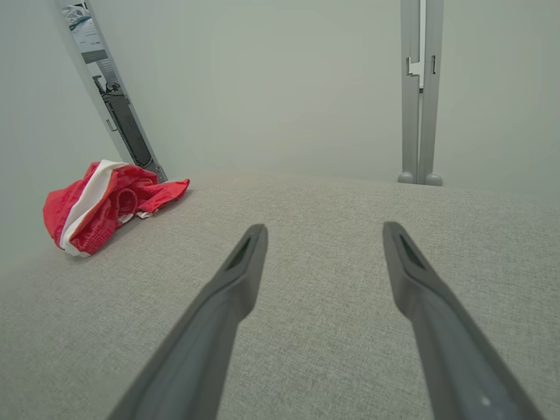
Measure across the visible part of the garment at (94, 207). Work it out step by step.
Physical span ≈ 16.3 cm
Edge pixels: (50, 236), (150, 171)
Span in the image = √((150 − 50)² + (236 − 171)²) = 119 px
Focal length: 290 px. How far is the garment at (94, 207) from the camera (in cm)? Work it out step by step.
Depth = focal length × physical span / span in the image = 290 × 16.3 / 119 = 39.7 cm
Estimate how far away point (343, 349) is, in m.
0.205
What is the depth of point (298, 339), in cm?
21.7
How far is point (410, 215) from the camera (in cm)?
33.5
